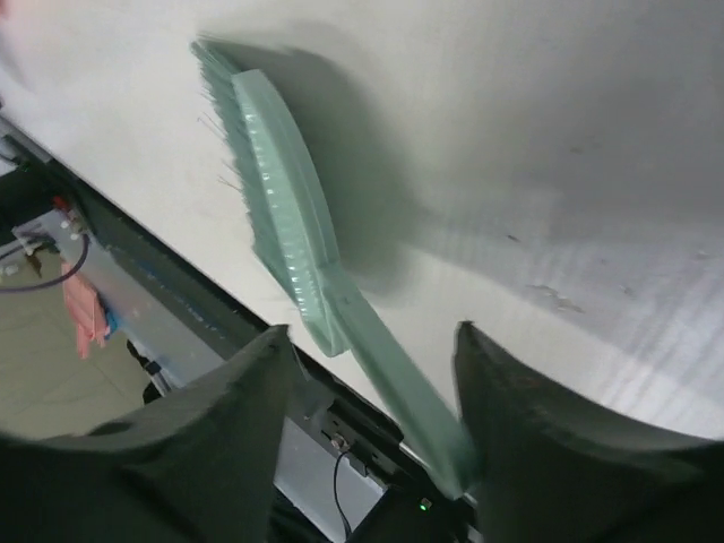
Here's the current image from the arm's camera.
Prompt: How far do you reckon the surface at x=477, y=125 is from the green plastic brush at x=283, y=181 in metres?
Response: 0.074 metres

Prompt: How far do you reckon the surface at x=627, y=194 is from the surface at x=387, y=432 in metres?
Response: 0.254 metres

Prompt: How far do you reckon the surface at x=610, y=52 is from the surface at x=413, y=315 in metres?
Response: 0.136 metres

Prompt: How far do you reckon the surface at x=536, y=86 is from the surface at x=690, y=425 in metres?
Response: 0.113 metres

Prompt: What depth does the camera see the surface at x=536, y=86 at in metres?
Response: 0.119 metres

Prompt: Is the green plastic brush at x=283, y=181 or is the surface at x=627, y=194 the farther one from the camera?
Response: The green plastic brush at x=283, y=181

